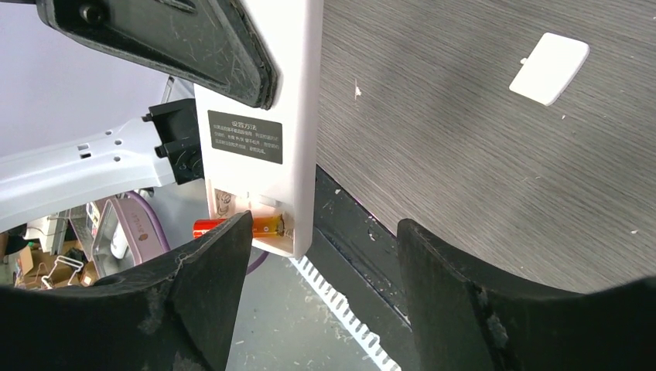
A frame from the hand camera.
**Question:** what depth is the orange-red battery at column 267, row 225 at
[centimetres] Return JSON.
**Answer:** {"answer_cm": 15.0}

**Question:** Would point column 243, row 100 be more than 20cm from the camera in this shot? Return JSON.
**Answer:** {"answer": false}

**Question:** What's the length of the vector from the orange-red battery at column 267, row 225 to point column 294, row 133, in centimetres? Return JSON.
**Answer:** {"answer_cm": 4.8}

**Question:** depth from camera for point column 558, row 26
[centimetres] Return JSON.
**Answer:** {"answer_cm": 25.8}

